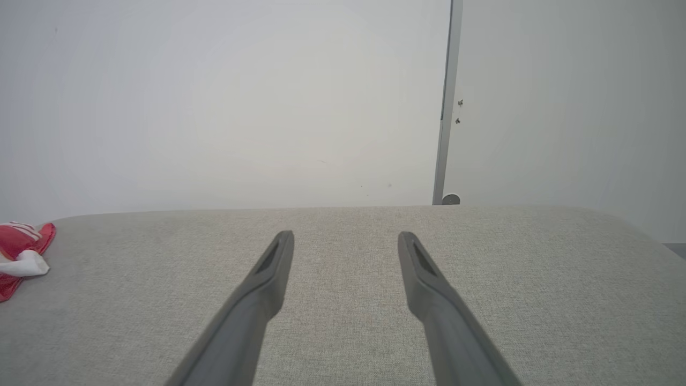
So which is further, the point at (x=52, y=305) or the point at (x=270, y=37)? point at (x=270, y=37)
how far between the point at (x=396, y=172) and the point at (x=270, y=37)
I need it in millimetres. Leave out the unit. 382
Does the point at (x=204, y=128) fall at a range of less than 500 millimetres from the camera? no
